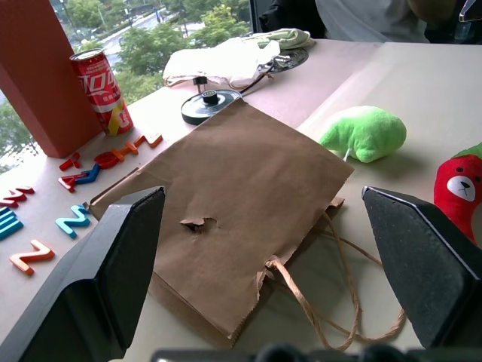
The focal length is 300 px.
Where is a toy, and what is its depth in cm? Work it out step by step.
Location: (365, 132)
Opposite edges: (328, 129), (404, 138)
Span in pixels = √((404 - 328)² + (138 - 129)²) = 77 px
Real span ≈ 8.4 cm
Depth = focal length · real span / span in pixels = 300 · 8.4 / 77 = 32.7 cm
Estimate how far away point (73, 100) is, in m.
0.47
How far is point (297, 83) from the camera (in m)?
0.58
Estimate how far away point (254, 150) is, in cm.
26.8
